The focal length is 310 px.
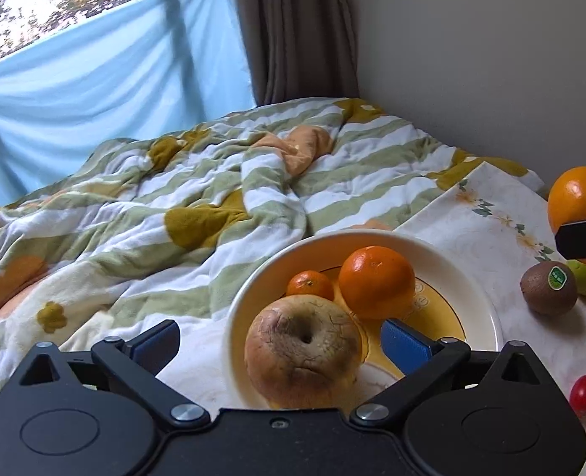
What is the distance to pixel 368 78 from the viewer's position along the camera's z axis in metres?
1.147

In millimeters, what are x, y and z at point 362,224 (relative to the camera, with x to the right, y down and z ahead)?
(123, -24, 543)

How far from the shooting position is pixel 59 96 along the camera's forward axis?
89.3 cm

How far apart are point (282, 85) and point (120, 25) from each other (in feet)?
2.379

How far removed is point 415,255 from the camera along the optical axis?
247 mm

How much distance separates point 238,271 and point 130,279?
0.242 m

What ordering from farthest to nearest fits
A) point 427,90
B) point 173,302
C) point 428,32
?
point 427,90 > point 428,32 > point 173,302

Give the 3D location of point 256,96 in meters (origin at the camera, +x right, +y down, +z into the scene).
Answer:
(-0.153, -0.618, 1.259)

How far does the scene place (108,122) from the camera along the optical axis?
3.506ft

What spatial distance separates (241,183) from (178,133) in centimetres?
52.8

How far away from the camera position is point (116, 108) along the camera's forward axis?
105.8 cm

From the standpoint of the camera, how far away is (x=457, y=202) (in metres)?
0.341

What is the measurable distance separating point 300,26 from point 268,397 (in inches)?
51.92

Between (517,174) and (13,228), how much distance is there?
111.5 centimetres

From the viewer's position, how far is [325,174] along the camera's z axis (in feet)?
2.442

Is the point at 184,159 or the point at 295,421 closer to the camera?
the point at 295,421

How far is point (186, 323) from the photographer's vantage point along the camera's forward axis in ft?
1.459

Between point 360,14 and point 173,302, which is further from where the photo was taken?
point 360,14

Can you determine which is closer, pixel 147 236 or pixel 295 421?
pixel 295 421

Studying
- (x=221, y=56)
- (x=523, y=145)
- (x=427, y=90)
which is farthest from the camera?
(x=221, y=56)

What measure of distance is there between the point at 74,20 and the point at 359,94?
124.0cm

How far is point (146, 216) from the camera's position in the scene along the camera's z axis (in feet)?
1.940

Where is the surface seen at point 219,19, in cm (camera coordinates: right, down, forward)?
(-29.5, -92.3, 105.8)
